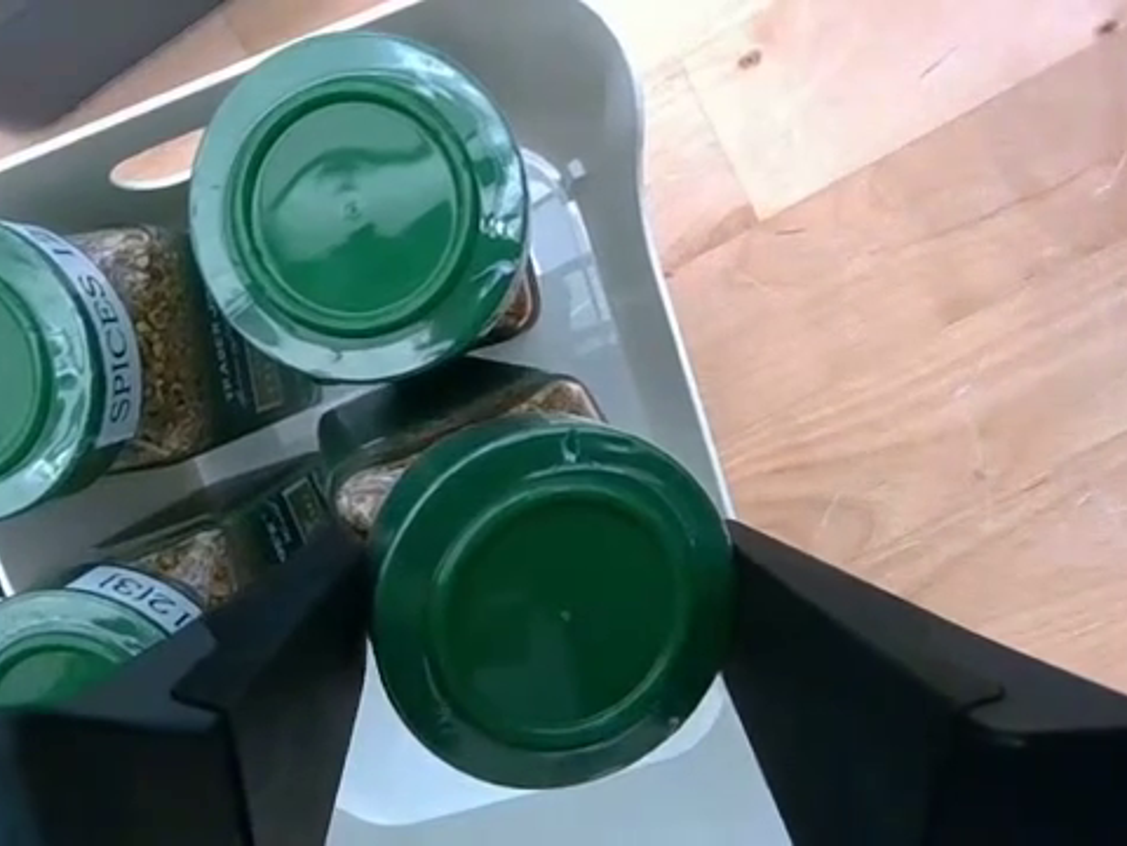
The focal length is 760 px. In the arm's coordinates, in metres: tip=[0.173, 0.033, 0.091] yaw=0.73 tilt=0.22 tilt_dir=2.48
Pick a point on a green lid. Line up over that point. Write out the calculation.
Green lid: pixel (405, 614)
Spot straight below the gripper: (529, 563)
Offset right in the image ≈ -0.015 m
Offset up in the image ≈ 0.001 m
Image right, in the arm's axes = (cos(yaw), sin(yaw)) = (cos(0.73), sin(0.73)) = (0.745, 0.667)
Image up, in the arm's axes = (-sin(yaw), cos(yaw)) = (-0.667, 0.745)
Move = offset right × image right + offset up × image up = -0.015 × (0.745, 0.667) + 0.001 × (-0.667, 0.745) = (-0.012, -0.009) m
New position = tip + move = (0.173, 0.033) + (-0.012, -0.009) = (0.161, 0.024) m
Distance to move = √((-0.012)² + (-0.009)²) = 0.015 m
Lined up already (within 0.02 m)? 0.015 < 0.02, so yes
